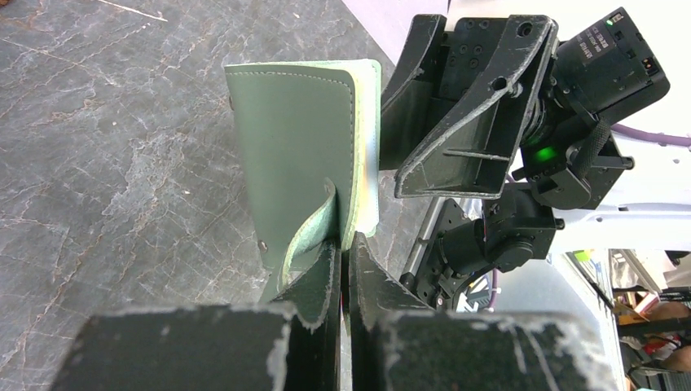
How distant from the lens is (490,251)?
402 millimetres

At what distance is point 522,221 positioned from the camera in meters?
0.372

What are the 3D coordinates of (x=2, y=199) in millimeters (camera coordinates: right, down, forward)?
(-213, 2, 213)

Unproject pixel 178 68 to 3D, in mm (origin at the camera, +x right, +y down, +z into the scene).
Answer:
(-164, -122, 333)

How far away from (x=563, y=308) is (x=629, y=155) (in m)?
0.472

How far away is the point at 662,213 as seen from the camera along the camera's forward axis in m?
0.339

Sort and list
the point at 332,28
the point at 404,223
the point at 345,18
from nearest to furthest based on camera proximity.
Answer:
the point at 404,223 < the point at 332,28 < the point at 345,18

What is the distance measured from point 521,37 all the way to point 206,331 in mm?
209

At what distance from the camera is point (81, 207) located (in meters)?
0.237

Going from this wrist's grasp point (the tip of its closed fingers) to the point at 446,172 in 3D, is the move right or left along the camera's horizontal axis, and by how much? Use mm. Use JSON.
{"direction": "right", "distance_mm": 53}

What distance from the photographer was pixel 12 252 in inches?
8.13

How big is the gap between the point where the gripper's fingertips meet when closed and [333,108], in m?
0.056

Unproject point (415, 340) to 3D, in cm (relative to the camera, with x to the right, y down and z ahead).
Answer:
(0.6, 1.3, 3.3)

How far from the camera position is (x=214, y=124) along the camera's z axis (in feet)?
1.097

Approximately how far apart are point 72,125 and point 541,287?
713 mm

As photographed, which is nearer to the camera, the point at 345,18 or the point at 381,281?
the point at 381,281

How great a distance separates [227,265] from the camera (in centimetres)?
28.7

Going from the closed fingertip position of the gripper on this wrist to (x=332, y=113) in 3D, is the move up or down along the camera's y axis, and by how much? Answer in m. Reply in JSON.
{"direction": "up", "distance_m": 0.048}

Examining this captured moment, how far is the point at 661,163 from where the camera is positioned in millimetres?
301

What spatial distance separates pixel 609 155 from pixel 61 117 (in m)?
0.430

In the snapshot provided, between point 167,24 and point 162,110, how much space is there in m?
0.106

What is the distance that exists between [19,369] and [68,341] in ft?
0.072

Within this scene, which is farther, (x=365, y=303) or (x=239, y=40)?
(x=239, y=40)

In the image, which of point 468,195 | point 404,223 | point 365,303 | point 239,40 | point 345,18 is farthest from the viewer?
point 345,18

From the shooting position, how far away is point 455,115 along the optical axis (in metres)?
0.180

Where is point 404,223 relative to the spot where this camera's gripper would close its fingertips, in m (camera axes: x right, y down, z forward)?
(0.072, 0.017, 0.313)

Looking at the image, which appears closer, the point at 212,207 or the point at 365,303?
the point at 365,303
